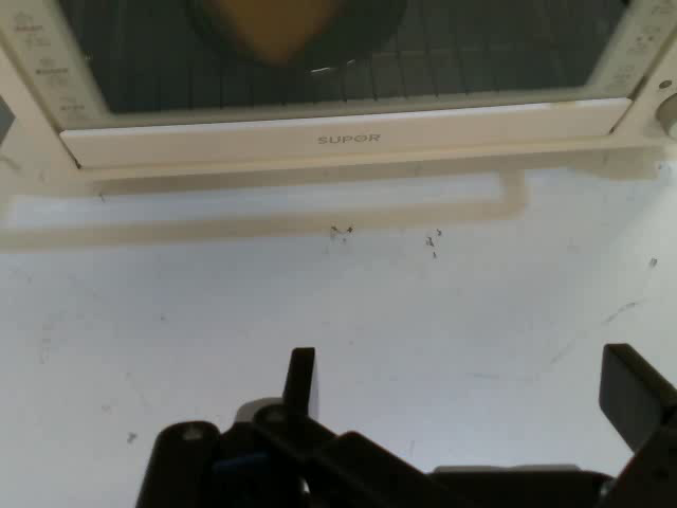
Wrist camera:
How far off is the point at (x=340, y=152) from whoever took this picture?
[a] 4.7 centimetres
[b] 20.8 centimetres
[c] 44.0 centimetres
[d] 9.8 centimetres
[c]
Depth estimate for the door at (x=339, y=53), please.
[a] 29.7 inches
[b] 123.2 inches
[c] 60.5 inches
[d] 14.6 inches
[d]
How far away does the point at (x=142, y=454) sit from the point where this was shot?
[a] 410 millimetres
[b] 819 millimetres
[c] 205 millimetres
[a]
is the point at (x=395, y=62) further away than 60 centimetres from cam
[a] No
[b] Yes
[a]
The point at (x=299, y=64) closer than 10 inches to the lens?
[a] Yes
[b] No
[b]
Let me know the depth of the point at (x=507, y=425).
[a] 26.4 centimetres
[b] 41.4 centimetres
[b]
